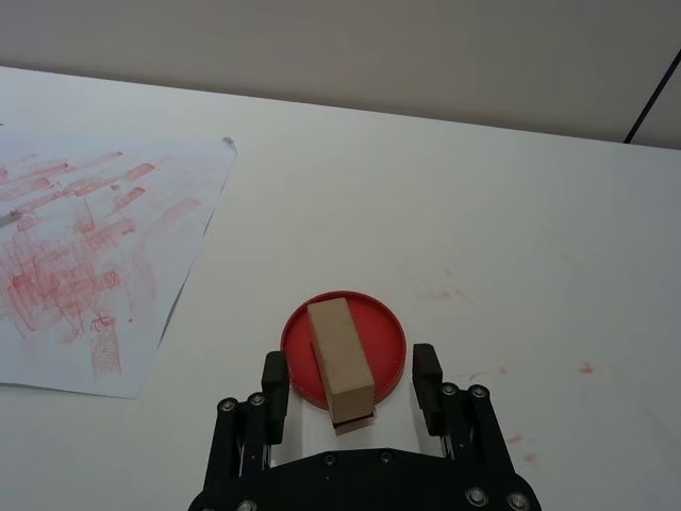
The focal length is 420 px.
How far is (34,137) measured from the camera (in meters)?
0.315

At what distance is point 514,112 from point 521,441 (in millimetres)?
254

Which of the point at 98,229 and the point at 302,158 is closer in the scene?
the point at 98,229

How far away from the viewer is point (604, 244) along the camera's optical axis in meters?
0.261

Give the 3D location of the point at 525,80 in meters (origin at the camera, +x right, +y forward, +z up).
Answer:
(0.140, 0.315, 0.133)

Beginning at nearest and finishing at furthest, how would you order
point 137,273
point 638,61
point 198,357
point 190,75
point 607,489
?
point 607,489
point 198,357
point 137,273
point 638,61
point 190,75

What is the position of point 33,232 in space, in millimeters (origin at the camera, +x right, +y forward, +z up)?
(-197, 267, 15)

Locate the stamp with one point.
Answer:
(341, 360)

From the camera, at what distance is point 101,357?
0.719 ft

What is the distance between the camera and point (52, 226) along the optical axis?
0.885 ft

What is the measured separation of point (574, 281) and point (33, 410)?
0.297 metres

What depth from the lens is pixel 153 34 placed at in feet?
1.183

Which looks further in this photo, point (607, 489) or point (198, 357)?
point (198, 357)

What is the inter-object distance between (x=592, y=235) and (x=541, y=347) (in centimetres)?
9.2

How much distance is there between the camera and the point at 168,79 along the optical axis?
39.1 cm

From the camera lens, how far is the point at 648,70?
0.290 m

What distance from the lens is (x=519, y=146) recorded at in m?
0.313

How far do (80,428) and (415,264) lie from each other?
0.194 m
